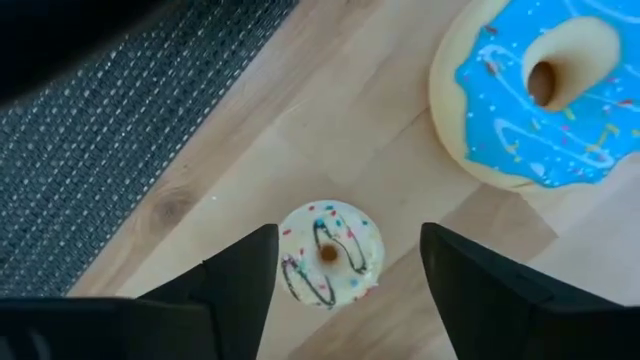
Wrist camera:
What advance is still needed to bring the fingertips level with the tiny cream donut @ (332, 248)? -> Around 2.2 cm.
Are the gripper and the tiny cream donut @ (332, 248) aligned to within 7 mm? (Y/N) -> N.
